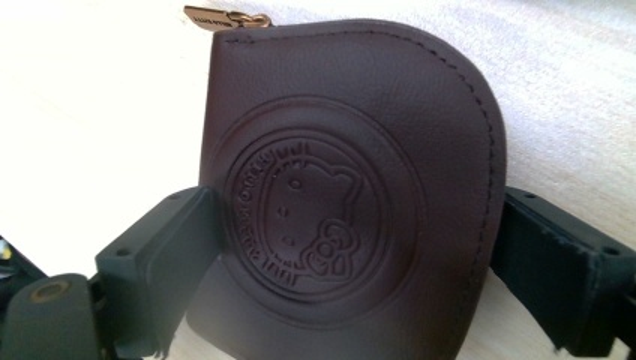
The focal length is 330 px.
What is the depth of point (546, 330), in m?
0.069
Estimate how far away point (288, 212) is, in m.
0.090
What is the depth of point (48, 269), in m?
0.170
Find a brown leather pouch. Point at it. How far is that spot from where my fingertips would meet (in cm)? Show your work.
Where the fingertips would meet: at (343, 198), depth ~ 11.2 cm
Brown leather pouch: at (354, 153), depth ~ 8.2 cm
Ahead = object depth - fingertip depth = 8.2 - 11.2 = -3.0 cm
Right of the fingertips ~ 0.0 cm
Down from the fingertips ~ -1.3 cm
Straight-line distance = sqrt(ahead**2 + right**2 + down**2) = sqrt((-3.0)**2 + 0.0**2 + (-1.3)**2) = 3.3 cm
